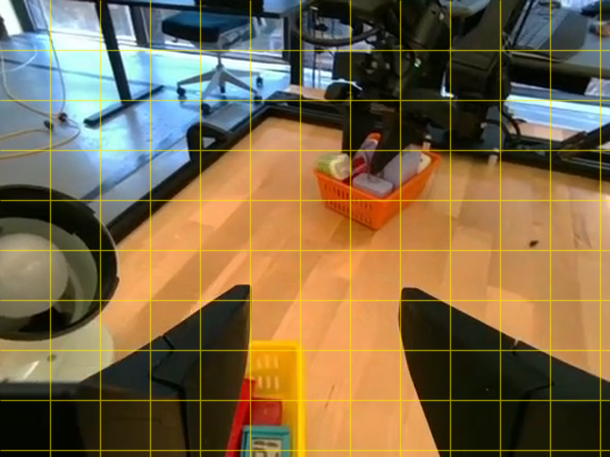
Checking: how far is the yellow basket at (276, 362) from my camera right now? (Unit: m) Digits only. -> 0.337
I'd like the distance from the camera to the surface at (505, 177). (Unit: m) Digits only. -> 0.661
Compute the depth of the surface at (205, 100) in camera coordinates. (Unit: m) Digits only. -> 3.018
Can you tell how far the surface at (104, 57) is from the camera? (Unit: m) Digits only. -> 3.677
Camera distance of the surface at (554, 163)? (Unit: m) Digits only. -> 0.670
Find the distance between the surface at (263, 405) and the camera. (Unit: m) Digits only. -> 0.329
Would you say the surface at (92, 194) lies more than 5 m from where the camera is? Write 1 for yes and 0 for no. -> 0
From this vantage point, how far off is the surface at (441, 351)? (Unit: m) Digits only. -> 0.083
